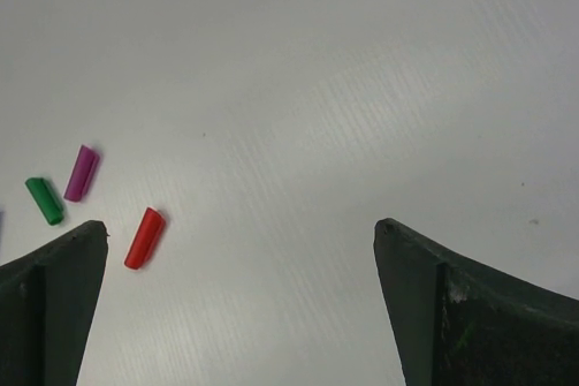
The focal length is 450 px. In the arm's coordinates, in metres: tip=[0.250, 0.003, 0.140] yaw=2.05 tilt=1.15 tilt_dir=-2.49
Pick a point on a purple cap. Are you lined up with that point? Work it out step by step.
Purple cap: pixel (88, 158)
Where the gripper would land if lowered straight down: (319, 253)
Error right in the picture ≈ -0.164 m
Error up in the picture ≈ 0.071 m
Picture right, in the arm's axes = (cos(yaw), sin(yaw)) = (cos(2.05), sin(2.05)) = (-0.461, 0.887)
Picture up, in the arm's axes = (-sin(yaw), cos(yaw)) = (-0.887, -0.461)
Move = error right · picture right + error up · picture up = -0.164 · (-0.461, 0.887) + 0.071 · (-0.887, -0.461) = (0.013, -0.178) m
New position = tip + move = (0.250, 0.003) + (0.013, -0.178) = (0.263, -0.175) m
Length of the move = √(0.013² + (-0.178)²) = 0.178 m
Lined up (within 0.02 m)? 0.178 ≥ 0.02, so no
